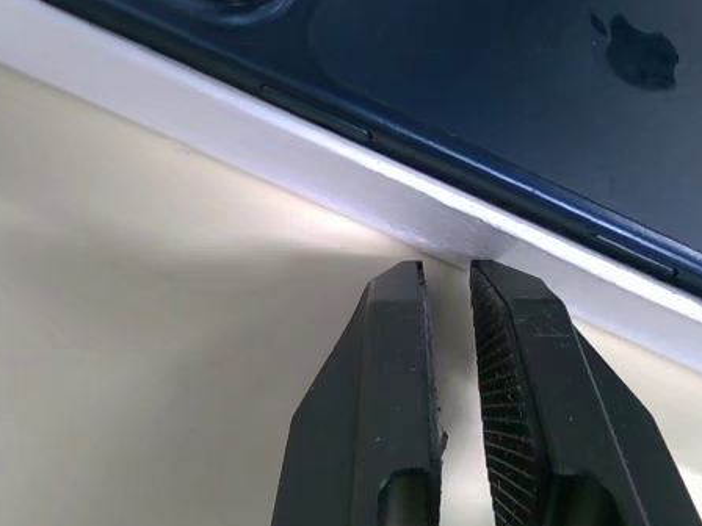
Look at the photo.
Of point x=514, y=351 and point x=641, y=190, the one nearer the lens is point x=514, y=351.
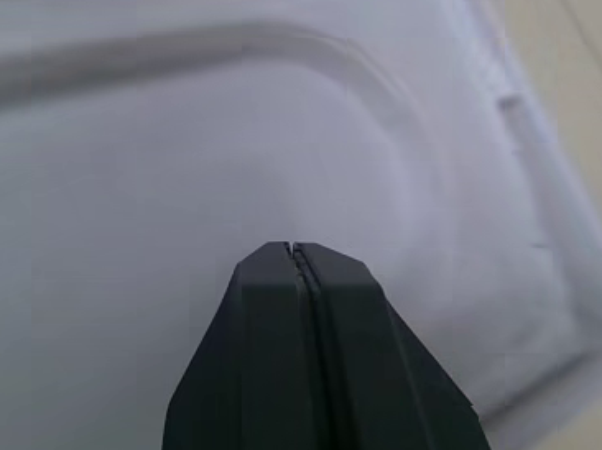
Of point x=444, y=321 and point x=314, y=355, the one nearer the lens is point x=314, y=355.
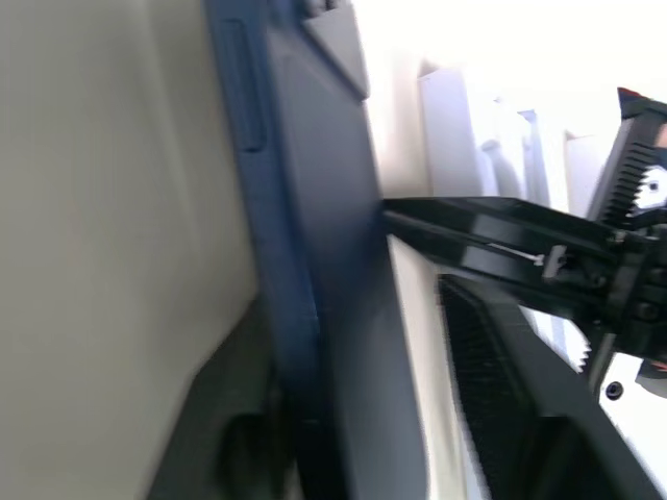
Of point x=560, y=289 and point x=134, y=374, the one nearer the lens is point x=134, y=374.
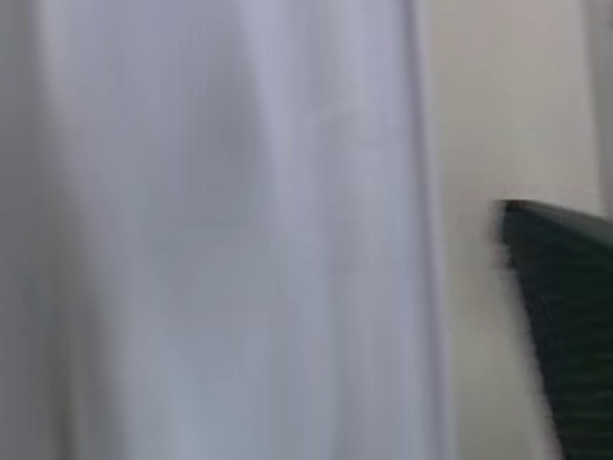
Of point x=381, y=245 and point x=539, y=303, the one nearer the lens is point x=539, y=303.
